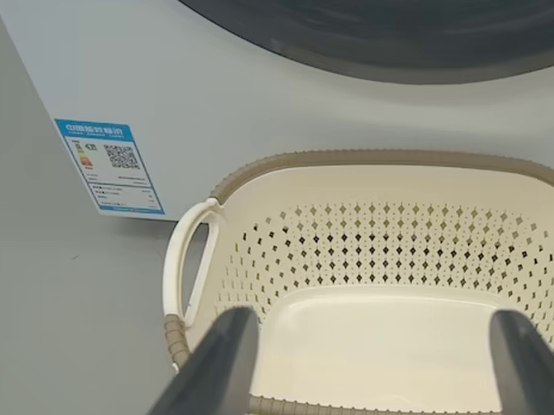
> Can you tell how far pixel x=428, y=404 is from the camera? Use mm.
442 mm
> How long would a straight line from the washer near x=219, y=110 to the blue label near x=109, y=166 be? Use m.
0.14 m
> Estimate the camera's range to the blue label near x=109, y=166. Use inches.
22 in
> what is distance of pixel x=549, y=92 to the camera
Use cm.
40 cm
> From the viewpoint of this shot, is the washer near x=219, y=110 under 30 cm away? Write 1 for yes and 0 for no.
0
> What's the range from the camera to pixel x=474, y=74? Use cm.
37 cm
